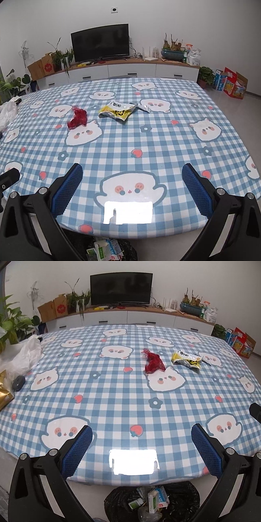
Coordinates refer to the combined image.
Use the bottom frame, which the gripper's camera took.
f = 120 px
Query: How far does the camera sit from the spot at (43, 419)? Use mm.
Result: 219 millimeters
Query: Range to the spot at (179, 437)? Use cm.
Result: 20.3 centimeters
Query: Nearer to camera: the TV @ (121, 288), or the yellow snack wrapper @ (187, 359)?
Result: the yellow snack wrapper
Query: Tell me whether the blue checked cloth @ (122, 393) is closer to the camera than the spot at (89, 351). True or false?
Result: true
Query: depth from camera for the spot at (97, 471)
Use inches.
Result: 6.5 inches
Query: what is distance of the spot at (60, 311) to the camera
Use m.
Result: 1.102 meters
